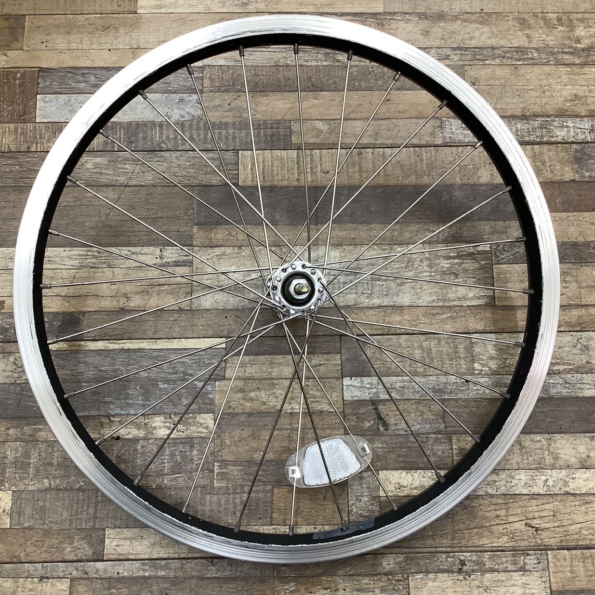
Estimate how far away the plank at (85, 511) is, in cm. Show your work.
Edges: (10, 526), (143, 524)
True size: about 11.2 cm
Apparent size = sqrt((143 - 10)^2 + (526 - 524)^2) = 133 px
Focal length: about 710 px
Distance = focal length * true size / apparent size = 710 * 11.2 / 133 = 59.8 cm
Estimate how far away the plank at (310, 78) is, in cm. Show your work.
Edges: (203, 78), (407, 79)
True size: about 19.5 cm
Apparent size = sqrt((407 - 203)^2 + (79 - 78)^2) = 204 px
Distance = focal length * true size / apparent size = 710 * 19.5 / 204 = 67.9 cm
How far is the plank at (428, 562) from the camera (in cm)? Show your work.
Edges: (275, 569), (548, 564)
True size: about 22.2 cm
Apparent size = sqrt((548 - 275)^2 + (569 - 564)^2) = 273 px
Distance = focal length * true size / apparent size = 710 * 22.2 / 273 = 57.7 cm
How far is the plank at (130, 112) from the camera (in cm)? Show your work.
Edges: (37, 108), (200, 107)
True size: about 15.9 cm
Apparent size = sqrt((200 - 37)^2 + (108 - 107)^2) = 163 px
Distance = focal length * true size / apparent size = 710 * 15.9 / 163 = 69.3 cm
